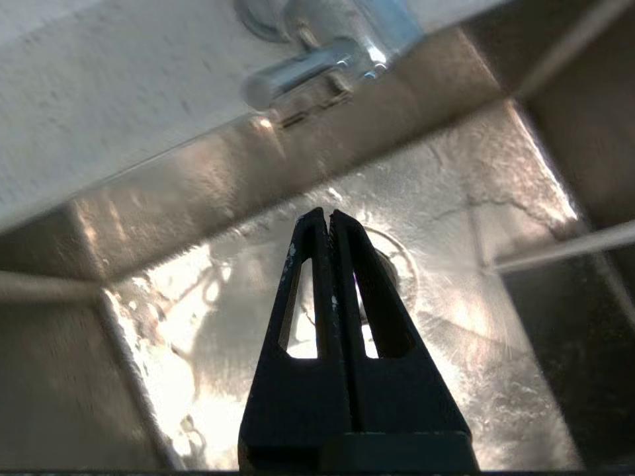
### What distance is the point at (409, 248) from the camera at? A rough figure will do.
It's roughly 0.44 m from the lens.

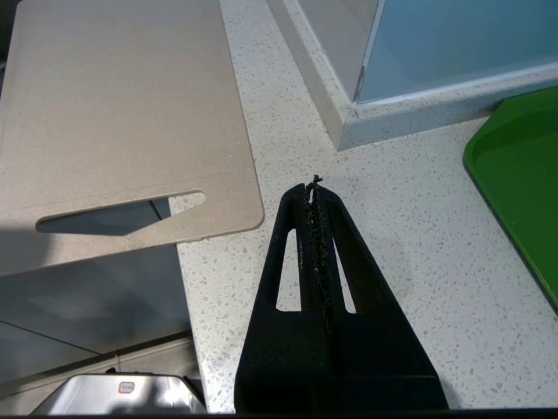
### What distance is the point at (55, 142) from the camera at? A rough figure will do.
It's roughly 0.37 m from the lens.

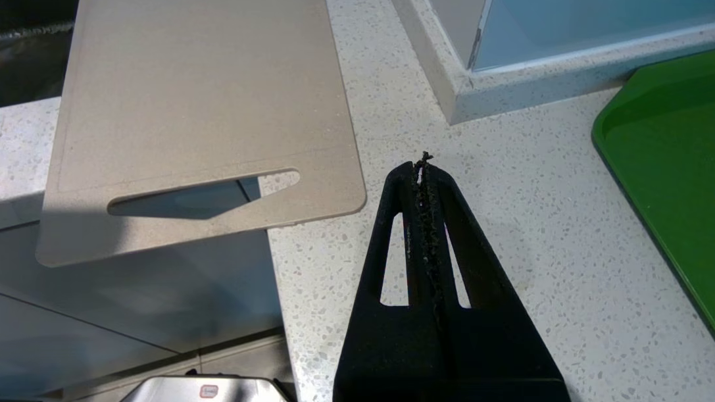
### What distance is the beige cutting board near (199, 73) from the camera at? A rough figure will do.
It's roughly 0.39 m from the lens.

